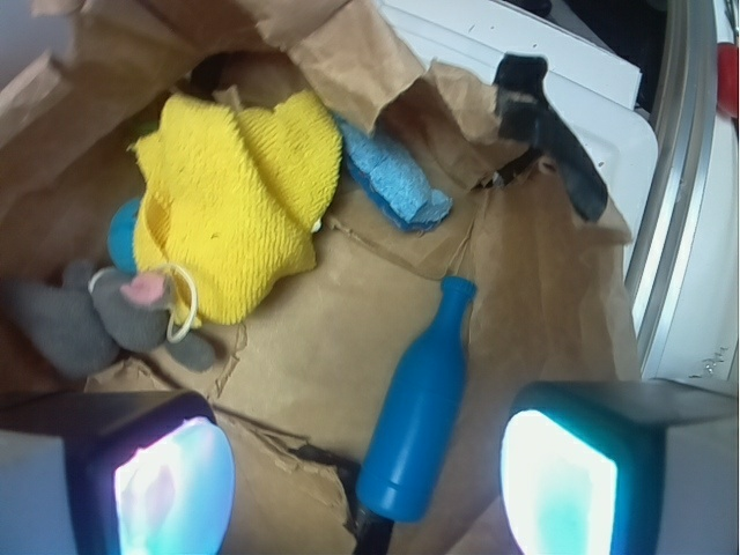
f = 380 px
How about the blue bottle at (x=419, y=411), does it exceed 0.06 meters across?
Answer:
No.
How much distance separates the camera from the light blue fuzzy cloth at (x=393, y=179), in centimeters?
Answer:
Around 16.9 centimeters.
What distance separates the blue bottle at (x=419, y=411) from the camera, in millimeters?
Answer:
Around 164 millimeters.
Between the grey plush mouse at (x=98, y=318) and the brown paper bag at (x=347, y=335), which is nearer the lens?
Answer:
The grey plush mouse.
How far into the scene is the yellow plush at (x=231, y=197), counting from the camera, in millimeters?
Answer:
Around 140 millimeters.
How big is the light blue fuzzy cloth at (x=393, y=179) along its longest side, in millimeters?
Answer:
Around 70 millimeters.
